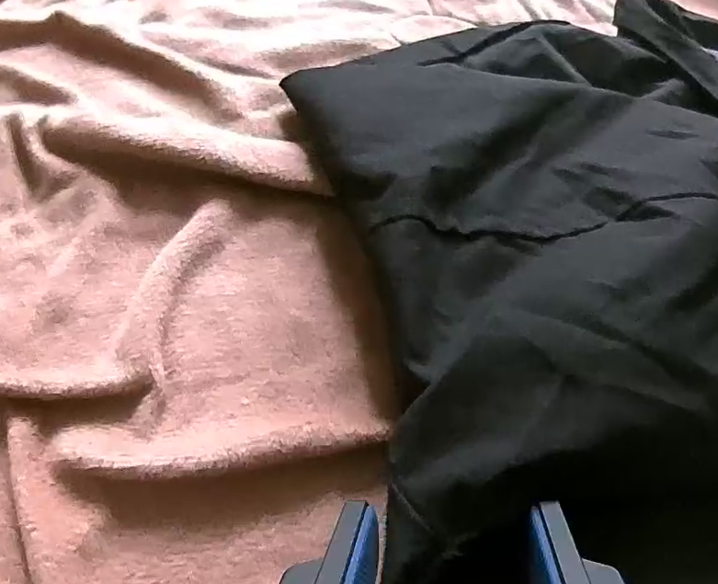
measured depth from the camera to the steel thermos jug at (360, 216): not found
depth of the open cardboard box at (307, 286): not visible
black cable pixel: black cable not visible
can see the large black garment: Y
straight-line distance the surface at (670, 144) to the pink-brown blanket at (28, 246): 23.0 centimeters
